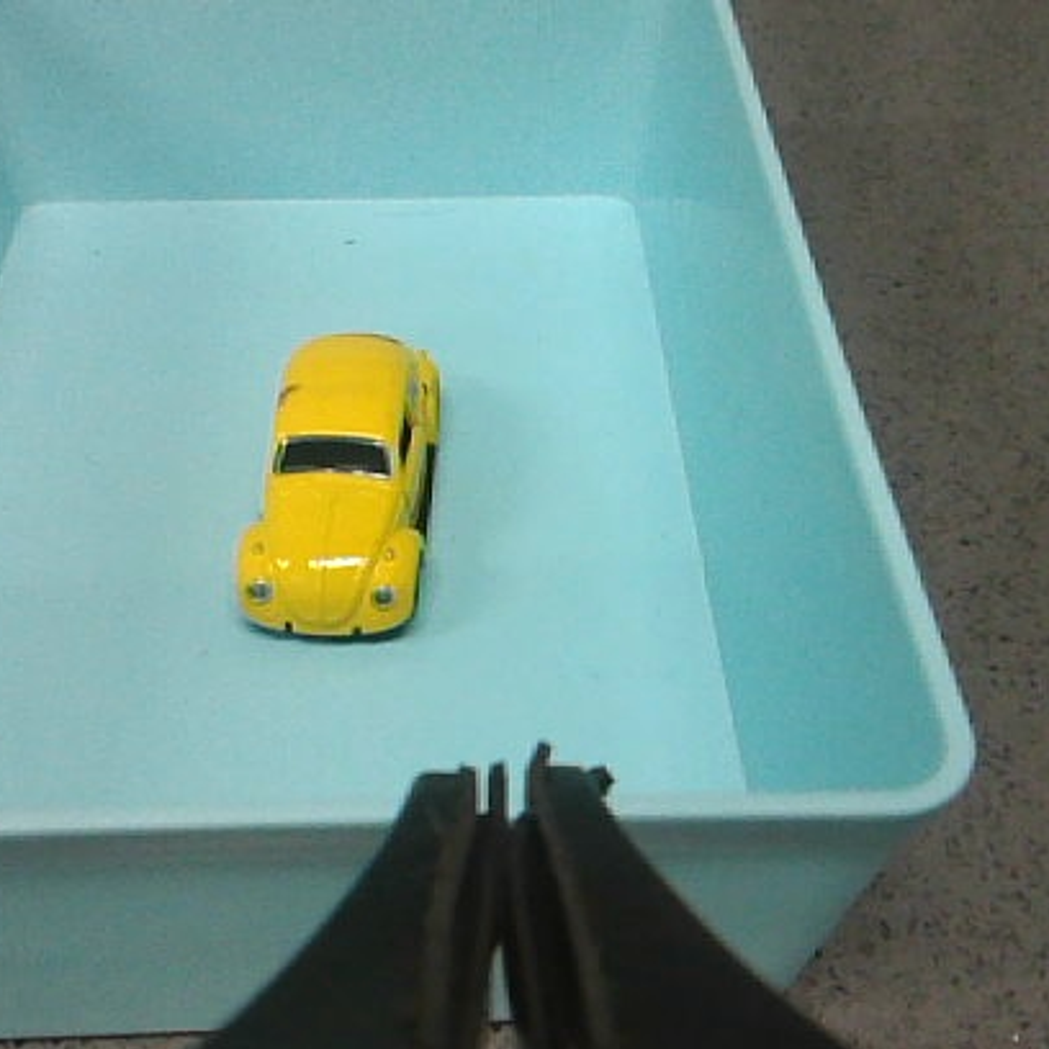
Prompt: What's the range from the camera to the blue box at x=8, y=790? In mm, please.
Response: Approximately 297 mm.

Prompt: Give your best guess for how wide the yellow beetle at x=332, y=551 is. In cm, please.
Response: Approximately 4.4 cm.

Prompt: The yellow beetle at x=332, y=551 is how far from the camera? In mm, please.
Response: Approximately 313 mm.

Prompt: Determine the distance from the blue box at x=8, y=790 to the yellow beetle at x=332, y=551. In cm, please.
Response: Approximately 9.4 cm.

